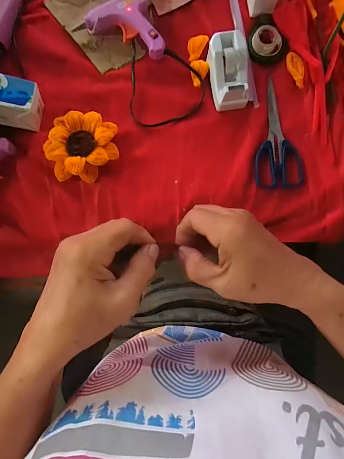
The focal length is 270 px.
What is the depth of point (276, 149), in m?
0.423
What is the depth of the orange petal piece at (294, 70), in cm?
42.9
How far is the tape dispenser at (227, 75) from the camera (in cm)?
41.1
